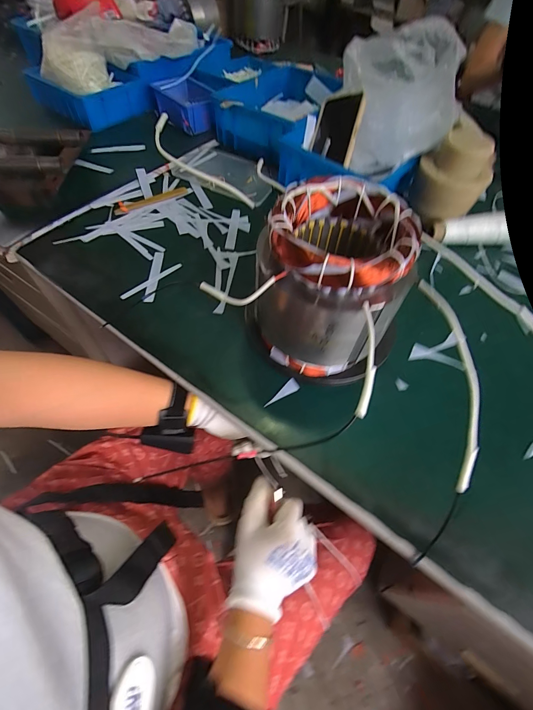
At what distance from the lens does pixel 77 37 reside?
0.615m

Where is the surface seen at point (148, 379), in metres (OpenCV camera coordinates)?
(-0.140, 0.029, 0.380)

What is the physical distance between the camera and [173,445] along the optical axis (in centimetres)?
42.7

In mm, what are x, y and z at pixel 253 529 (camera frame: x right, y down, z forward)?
(-14, 193, 356)

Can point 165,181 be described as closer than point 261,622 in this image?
No

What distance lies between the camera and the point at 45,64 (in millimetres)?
629

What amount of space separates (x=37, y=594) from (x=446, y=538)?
1.100 feet

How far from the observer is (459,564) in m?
0.293

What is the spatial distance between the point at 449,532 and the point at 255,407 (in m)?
0.225

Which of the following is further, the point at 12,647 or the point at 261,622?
the point at 261,622

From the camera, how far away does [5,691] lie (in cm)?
15.6

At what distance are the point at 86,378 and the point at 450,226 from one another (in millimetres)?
581

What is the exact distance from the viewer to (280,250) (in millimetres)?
276

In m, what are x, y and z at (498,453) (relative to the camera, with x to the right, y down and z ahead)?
(0.258, 0.110, 0.358)

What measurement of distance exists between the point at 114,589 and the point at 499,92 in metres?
1.582

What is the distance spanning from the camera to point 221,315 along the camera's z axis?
436 mm

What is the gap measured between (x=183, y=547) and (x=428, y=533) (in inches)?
12.81

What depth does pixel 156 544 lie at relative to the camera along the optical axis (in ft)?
1.208

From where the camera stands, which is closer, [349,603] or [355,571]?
[355,571]

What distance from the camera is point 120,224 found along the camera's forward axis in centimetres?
52.0

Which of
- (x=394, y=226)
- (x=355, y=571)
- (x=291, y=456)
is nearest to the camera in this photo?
(x=394, y=226)

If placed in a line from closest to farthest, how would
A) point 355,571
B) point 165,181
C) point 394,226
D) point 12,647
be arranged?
point 12,647 < point 394,226 < point 355,571 < point 165,181

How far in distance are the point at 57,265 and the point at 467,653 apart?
3.235 feet
